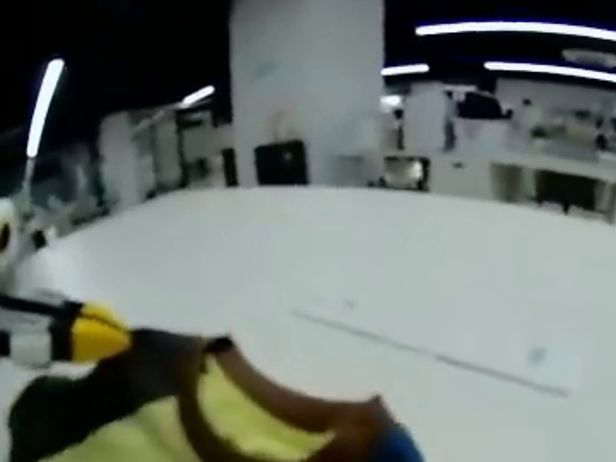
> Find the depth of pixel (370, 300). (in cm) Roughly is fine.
about 37 centimetres
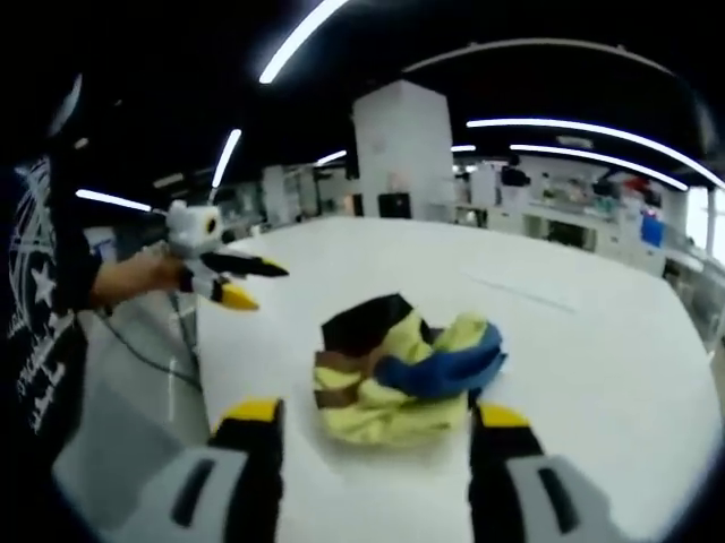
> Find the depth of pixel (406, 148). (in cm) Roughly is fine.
about 273 centimetres
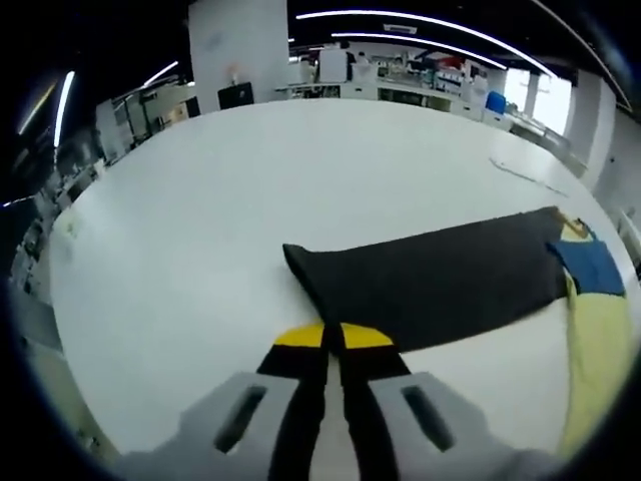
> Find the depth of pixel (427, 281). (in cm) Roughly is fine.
about 15 centimetres
